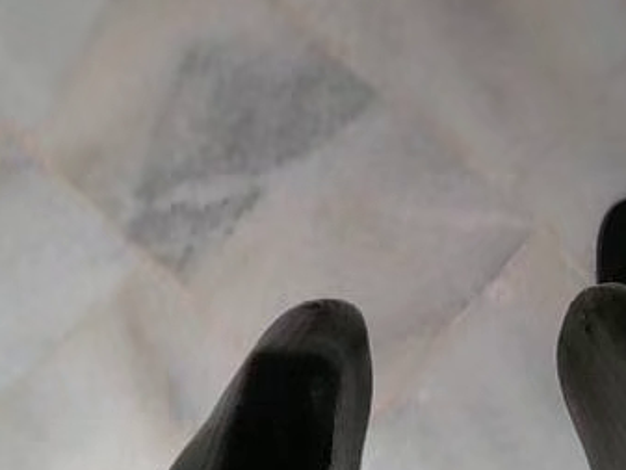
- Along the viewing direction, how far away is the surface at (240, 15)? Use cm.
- 70.7 cm.
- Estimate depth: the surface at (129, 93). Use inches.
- 29.1 in.
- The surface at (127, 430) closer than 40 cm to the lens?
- No.
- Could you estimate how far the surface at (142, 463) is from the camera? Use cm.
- 73.2 cm.
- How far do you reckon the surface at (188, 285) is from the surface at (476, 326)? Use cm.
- 26.9 cm.
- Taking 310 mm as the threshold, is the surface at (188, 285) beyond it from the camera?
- Yes.
